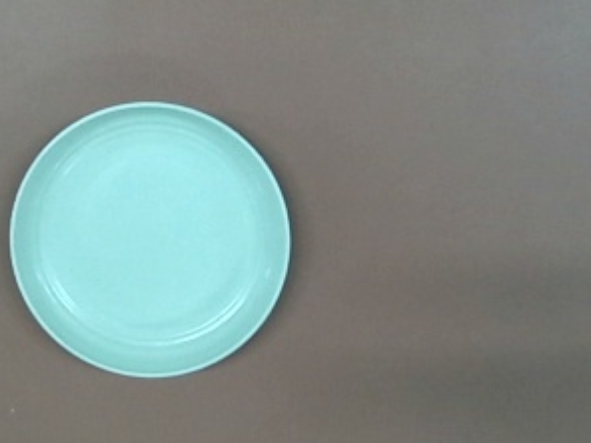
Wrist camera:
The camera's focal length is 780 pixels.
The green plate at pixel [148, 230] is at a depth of 57 cm.
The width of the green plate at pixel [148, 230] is 20 cm.
